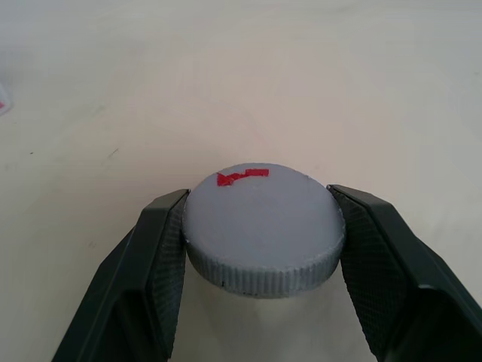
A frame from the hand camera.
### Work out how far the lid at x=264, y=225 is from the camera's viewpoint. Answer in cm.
7.9cm

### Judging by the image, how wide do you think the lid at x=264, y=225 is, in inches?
1.7in

